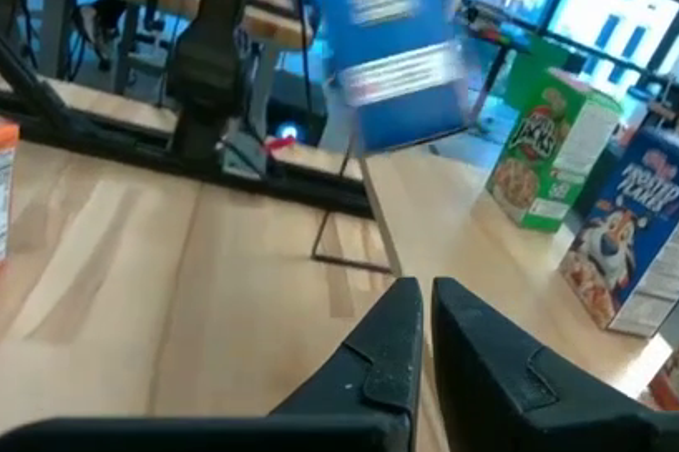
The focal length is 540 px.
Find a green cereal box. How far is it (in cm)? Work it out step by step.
Pixel: (566, 118)
Opposite edges: (512, 219), (585, 84)
Span in the image = √((585 - 512)² + (219 - 84)²) = 153 px
Actual span ≈ 12.4 cm
Depth = focal length · actual span / span in the image = 540 · 12.4 / 153 = 43.8 cm
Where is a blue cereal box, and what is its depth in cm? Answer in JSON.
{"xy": [678, 195], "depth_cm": 32.0}
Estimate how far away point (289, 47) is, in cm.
159.8
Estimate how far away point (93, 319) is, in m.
0.402
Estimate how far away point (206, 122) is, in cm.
61.6
